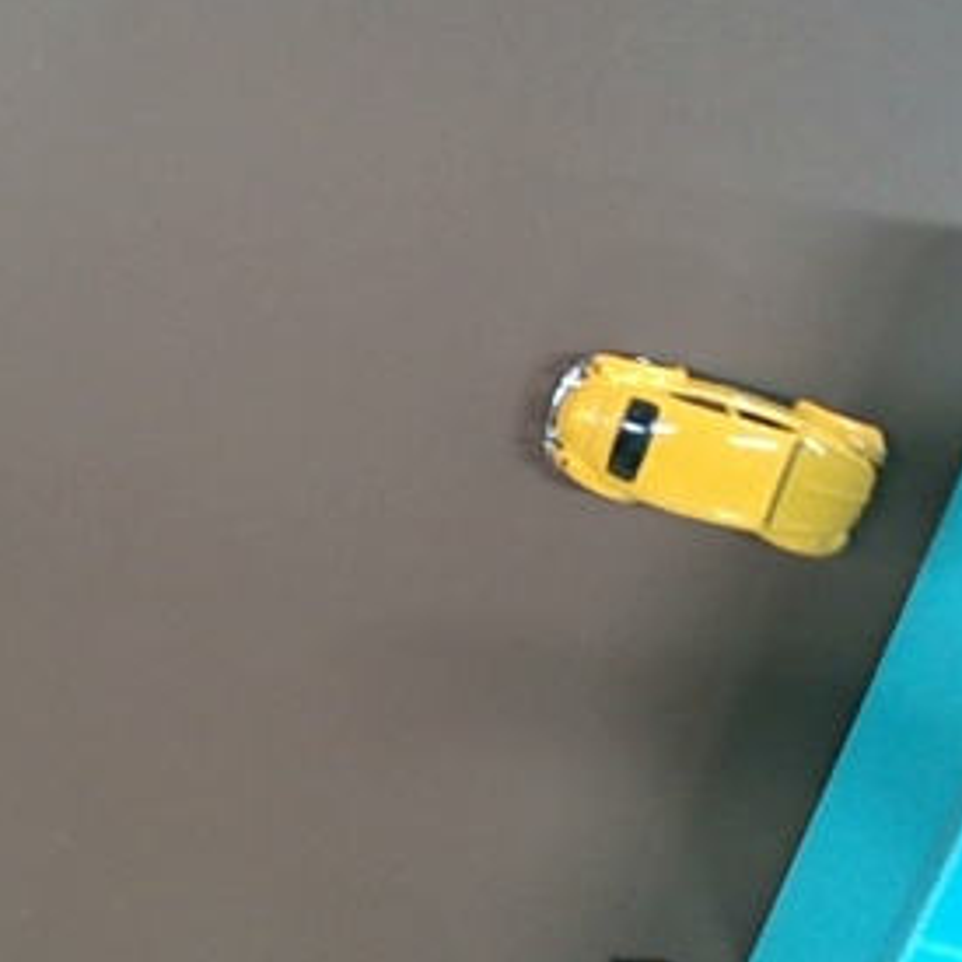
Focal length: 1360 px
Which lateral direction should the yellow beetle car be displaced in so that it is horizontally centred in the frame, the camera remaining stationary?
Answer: left
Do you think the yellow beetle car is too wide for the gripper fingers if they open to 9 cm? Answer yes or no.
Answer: No.
